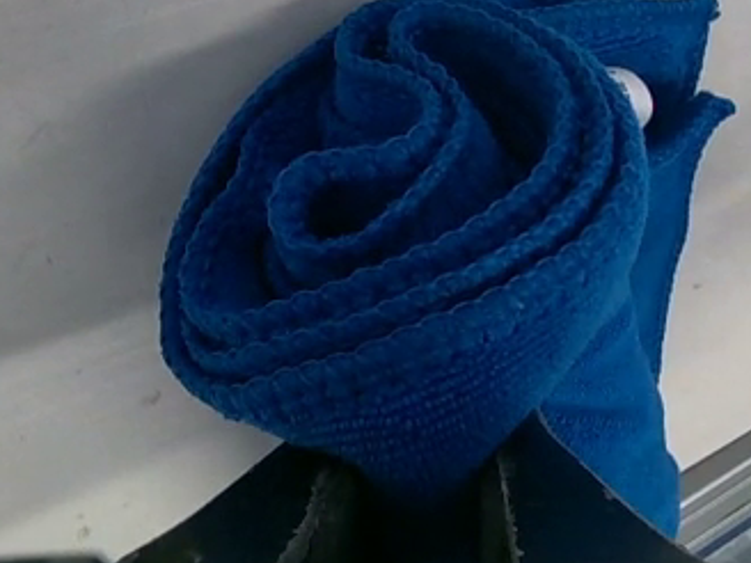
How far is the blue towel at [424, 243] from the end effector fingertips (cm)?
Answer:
5.6
